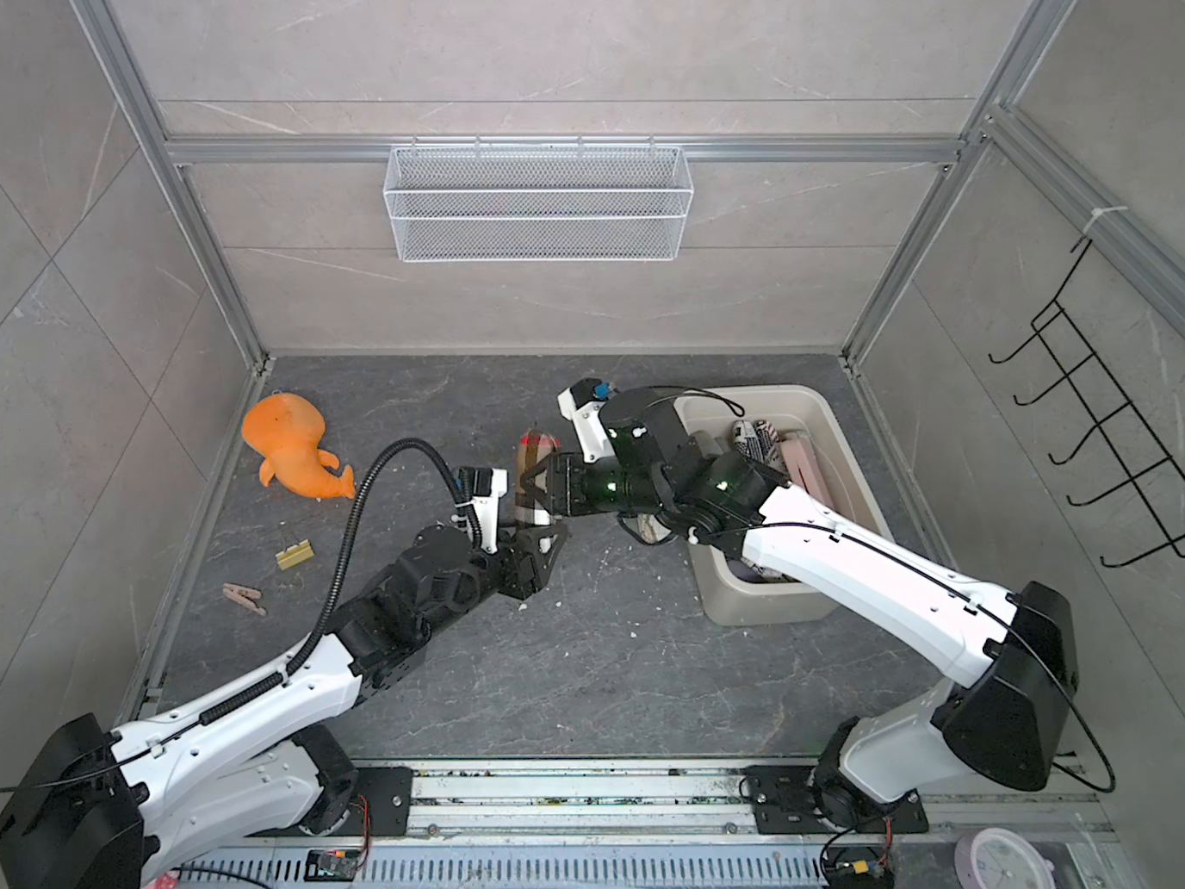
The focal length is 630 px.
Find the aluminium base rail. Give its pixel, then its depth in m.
(483, 823), 0.746 m
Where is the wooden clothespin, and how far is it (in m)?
(248, 597), 0.912 m
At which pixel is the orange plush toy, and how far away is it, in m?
(287, 429), 1.016 m
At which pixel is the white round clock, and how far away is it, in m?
(987, 860), 0.701 m
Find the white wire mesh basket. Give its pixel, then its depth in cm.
(428, 189), 93.8 cm
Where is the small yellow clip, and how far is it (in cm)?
(302, 551), 95.3 cm
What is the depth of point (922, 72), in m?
0.881
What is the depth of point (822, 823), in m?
0.733
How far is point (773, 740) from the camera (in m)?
0.799
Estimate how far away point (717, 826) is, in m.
0.743
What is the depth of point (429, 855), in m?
0.721
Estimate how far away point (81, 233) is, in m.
0.787
